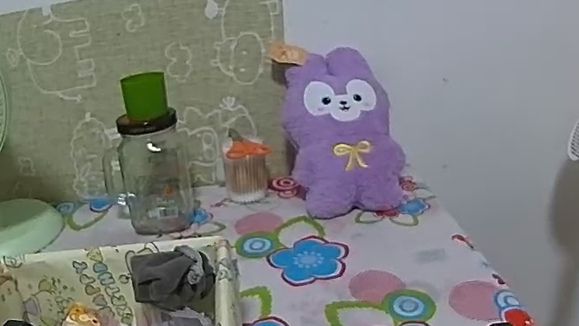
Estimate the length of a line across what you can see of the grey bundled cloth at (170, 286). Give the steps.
Actual size ≈ 4.5 cm
Edge pixels: (169, 311), (173, 248)
Size in pixels = √((173 − 169)² + (311 − 248)²) = 63 px
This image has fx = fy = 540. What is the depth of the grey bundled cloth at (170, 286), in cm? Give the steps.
Distance from the camera = focal length × actual size ÷ size in pixels = 540 × 4.5 ÷ 63 = 38.6 cm
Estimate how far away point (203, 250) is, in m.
0.411
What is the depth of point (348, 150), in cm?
62.6
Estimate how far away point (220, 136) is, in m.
0.754
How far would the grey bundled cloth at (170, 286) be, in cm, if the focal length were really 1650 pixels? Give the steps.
Distance from the camera = focal length × actual size ÷ size in pixels = 1650 × 4.5 ÷ 63 = 117.9 cm
